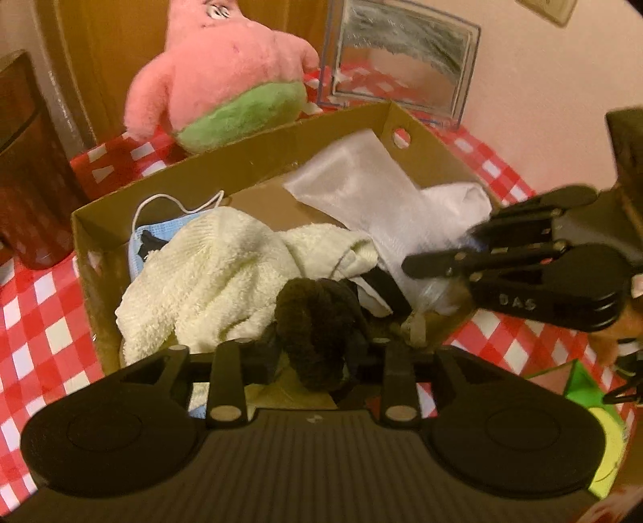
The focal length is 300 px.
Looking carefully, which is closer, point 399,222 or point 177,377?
point 177,377

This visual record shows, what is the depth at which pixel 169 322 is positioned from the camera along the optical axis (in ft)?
0.448

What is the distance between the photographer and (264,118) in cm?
26.3

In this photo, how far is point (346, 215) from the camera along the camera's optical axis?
0.221 meters

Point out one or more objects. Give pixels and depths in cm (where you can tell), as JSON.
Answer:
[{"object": "blue face mask", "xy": [171, 227]}, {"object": "cream towel", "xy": [209, 274], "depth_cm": 14.0}, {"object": "dark fuzzy scrunchie", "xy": [314, 322], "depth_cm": 13.4}]

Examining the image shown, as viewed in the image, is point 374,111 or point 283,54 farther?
point 374,111

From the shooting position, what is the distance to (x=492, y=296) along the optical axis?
0.432 ft

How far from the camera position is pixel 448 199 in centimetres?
20.7

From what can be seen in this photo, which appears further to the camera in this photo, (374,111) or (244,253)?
(374,111)

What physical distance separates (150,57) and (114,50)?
0.051m

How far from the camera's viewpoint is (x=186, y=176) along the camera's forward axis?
22.9 centimetres

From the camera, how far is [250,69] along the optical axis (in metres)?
0.225

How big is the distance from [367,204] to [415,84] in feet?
0.850

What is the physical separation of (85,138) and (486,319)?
519mm

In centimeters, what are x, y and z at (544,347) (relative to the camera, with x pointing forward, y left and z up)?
(23.9, -24.7, -10.0)

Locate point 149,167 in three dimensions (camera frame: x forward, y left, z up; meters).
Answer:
(0.289, 0.183, 0.098)

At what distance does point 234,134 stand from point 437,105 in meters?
0.300

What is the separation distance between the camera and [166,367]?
0.256ft
